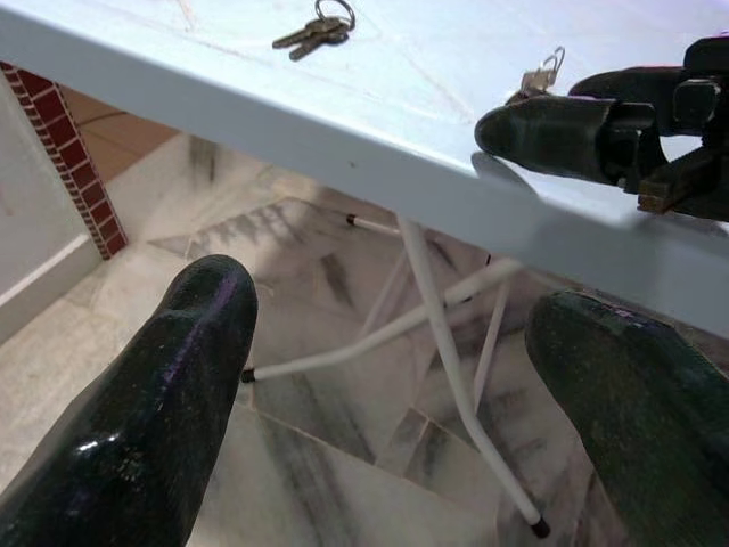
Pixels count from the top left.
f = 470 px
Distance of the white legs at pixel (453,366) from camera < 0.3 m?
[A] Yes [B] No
B
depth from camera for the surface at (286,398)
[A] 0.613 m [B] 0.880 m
B
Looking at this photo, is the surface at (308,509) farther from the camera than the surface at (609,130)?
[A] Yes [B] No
A
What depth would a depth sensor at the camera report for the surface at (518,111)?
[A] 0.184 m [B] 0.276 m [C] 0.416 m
A
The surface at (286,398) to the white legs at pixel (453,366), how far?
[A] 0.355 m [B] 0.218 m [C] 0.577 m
A
